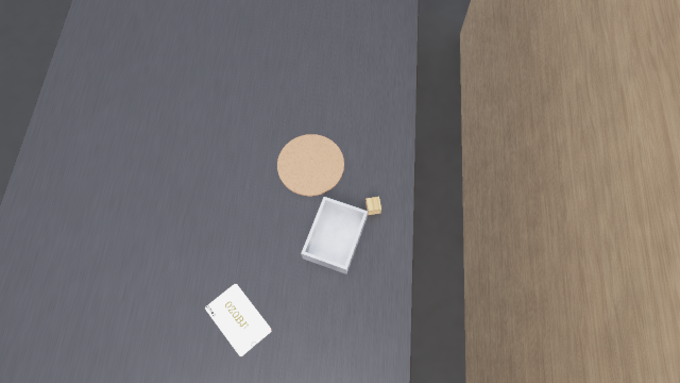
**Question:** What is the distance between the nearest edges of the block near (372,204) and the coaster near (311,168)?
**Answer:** Around 5 centimetres.

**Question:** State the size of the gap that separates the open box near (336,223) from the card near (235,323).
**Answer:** Around 10 centimetres.

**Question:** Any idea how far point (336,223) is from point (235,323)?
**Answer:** Around 20 centimetres.

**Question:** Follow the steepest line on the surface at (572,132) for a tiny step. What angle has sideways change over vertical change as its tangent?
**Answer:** Around 0°.

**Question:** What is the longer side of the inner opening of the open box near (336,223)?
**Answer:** Around 8 centimetres.

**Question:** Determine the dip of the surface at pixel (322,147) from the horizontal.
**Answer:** Around 0°.

